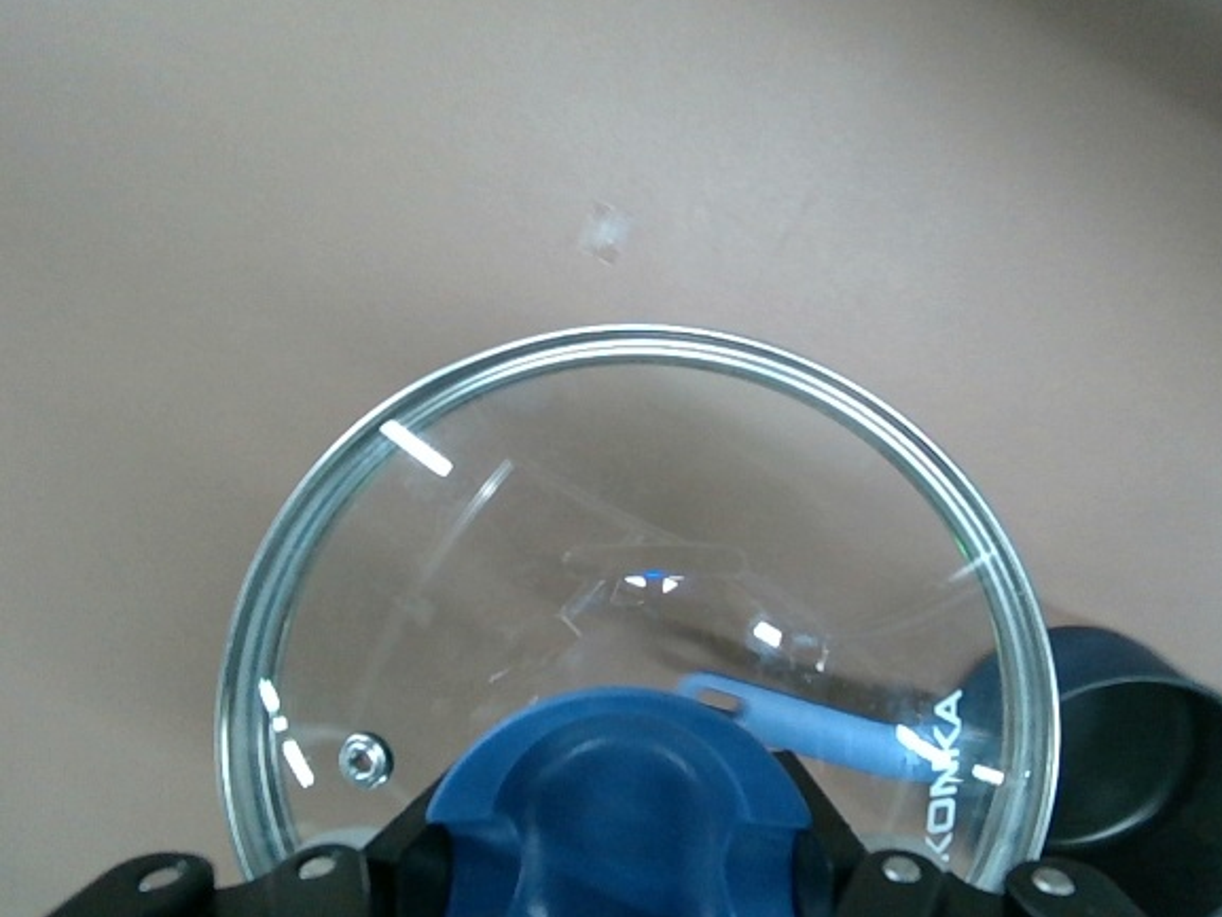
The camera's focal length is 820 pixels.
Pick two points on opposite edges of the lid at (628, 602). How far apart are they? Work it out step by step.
Real span ≈ 16.3 cm
Edge pixels: (242, 596), (1036, 610)
Span in the image = sqrt((1036 - 242)^2 + (610 - 596)^2) = 794 px
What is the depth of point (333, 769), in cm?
18.2
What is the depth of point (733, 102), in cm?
44.9
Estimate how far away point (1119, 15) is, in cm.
43.3
